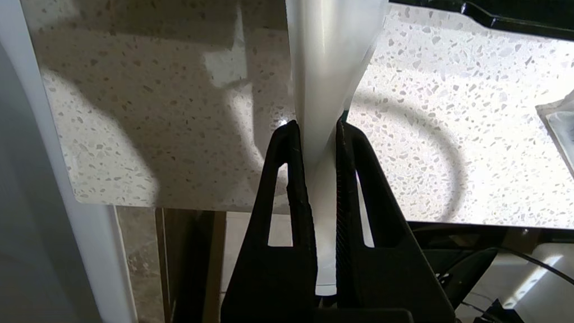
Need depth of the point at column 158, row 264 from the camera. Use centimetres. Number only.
71.1
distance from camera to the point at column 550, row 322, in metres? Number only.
0.476
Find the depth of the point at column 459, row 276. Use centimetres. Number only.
47.0
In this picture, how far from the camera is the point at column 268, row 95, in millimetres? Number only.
203
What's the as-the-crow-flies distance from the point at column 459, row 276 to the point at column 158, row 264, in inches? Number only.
20.9
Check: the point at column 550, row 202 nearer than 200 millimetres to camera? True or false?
false
